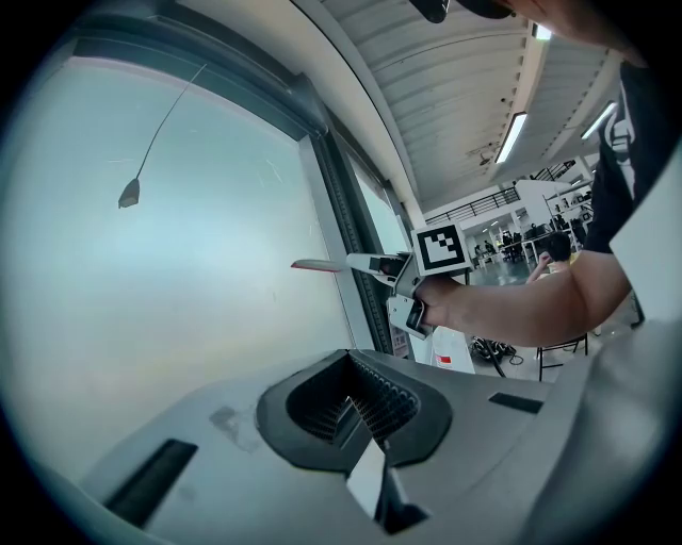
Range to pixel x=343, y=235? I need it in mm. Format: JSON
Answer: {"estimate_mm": 422}
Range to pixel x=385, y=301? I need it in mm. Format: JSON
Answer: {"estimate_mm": 413}
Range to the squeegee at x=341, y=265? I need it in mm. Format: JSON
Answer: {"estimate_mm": 415}
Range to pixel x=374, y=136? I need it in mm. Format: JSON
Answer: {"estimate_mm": 1276}
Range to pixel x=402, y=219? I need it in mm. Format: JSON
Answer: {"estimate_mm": 1994}
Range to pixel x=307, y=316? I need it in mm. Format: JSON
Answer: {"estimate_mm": 312}
